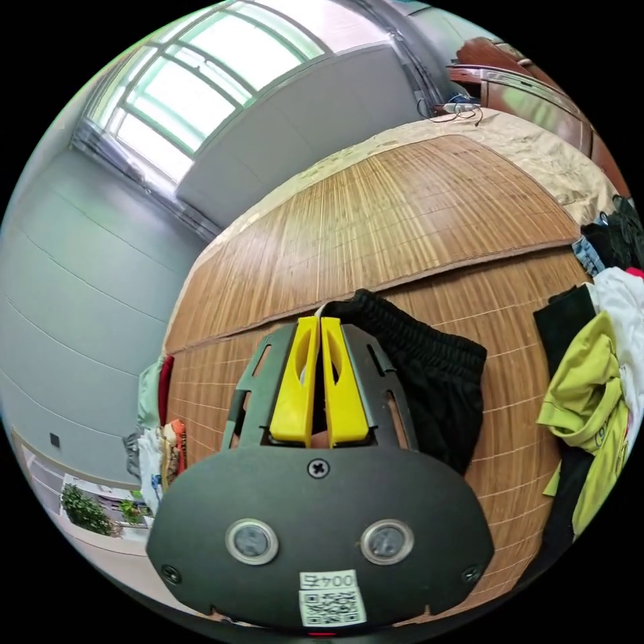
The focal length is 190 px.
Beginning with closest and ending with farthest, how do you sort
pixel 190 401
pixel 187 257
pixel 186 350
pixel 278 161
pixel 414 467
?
pixel 414 467 → pixel 190 401 → pixel 186 350 → pixel 278 161 → pixel 187 257

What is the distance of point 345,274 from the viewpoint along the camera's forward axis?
37.2 cm

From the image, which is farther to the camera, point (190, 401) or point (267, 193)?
point (267, 193)

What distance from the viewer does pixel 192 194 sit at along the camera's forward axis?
1427mm

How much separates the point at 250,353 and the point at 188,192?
221.5 cm

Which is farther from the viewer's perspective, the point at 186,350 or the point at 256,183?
the point at 256,183

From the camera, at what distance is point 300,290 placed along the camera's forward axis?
42.4 centimetres

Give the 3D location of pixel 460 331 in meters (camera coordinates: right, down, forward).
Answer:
(0.195, 0.006, 0.225)

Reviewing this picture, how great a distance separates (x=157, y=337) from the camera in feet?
4.592

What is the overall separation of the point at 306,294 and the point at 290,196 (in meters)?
0.637

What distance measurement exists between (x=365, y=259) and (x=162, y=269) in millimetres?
2212

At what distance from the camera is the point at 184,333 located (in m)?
0.788

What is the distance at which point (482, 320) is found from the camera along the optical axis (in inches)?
8.29

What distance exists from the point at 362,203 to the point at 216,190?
192.0cm

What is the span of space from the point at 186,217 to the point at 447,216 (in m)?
2.461

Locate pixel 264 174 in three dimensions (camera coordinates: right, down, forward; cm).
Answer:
(-55.5, -143.1, 136.2)

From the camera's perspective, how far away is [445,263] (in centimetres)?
26.1

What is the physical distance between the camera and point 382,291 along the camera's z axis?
315mm

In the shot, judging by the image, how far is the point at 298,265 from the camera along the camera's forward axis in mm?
471

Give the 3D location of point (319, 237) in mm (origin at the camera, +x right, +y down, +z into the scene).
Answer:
(-11, -243, 475)

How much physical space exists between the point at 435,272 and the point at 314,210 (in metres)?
0.471

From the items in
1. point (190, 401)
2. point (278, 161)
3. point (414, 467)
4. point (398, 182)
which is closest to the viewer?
point (414, 467)

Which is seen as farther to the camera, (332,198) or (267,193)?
(267,193)
